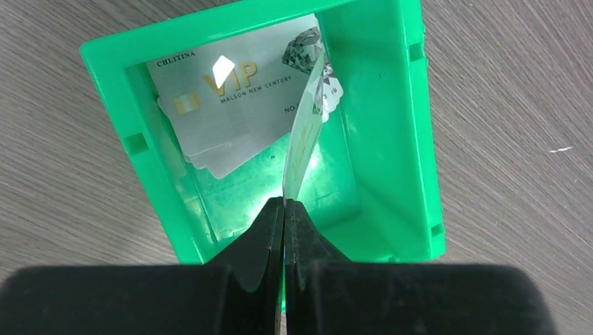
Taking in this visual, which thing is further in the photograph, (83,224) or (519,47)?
(519,47)

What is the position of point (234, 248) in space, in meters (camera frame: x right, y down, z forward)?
(-0.015, 0.020, 0.094)

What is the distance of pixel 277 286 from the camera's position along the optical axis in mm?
88

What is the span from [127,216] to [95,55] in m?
0.12

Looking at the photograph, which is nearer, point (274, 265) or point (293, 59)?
point (274, 265)

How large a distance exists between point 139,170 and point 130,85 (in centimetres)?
3.0

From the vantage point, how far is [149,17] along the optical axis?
0.18 m

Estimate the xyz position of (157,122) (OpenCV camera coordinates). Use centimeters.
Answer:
(-5.8, -1.9, 15.4)

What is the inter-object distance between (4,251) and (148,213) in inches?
3.02

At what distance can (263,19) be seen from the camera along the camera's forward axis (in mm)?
126

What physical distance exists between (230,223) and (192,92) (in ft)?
0.29

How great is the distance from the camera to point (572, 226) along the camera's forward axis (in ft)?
1.16

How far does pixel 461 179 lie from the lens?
0.29 meters

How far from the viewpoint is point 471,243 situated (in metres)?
0.32

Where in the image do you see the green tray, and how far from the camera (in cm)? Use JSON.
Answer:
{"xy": [116, 64], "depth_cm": 11.6}

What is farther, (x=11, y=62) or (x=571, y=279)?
(x=571, y=279)

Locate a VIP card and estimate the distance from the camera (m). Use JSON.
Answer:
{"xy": [226, 108], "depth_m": 0.199}

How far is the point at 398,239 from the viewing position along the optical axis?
219mm

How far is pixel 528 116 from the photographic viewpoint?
286 millimetres
